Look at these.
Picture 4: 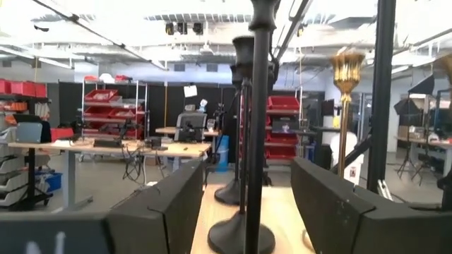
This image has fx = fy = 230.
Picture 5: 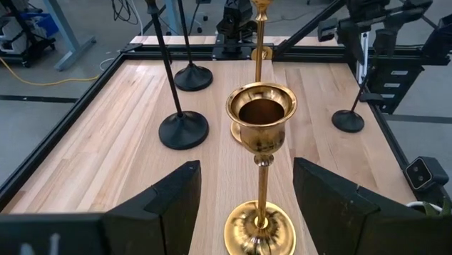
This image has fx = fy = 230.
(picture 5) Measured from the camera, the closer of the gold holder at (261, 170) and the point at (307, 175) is the point at (307, 175).
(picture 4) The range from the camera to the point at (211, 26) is 4.54 m.
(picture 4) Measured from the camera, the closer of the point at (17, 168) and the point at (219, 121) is the point at (17, 168).
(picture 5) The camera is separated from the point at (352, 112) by 0.54 m.
